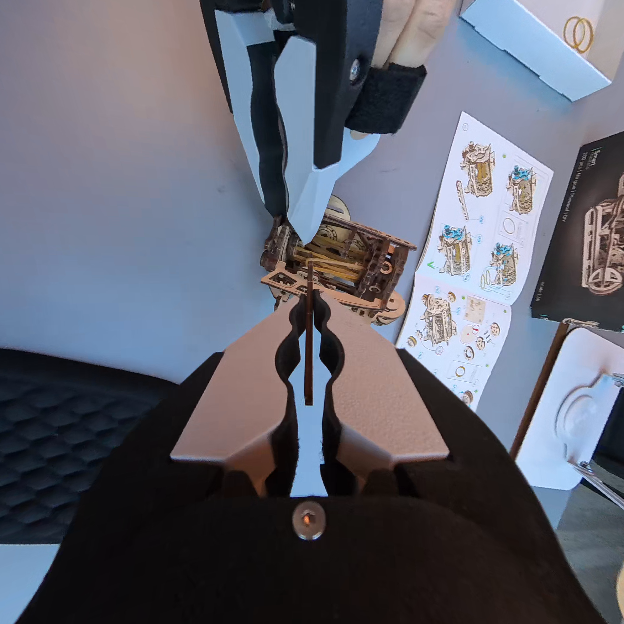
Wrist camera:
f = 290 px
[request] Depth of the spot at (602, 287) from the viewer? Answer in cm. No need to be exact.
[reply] 28
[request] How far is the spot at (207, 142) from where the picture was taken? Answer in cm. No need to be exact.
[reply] 21
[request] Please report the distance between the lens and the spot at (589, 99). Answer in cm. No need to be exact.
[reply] 32
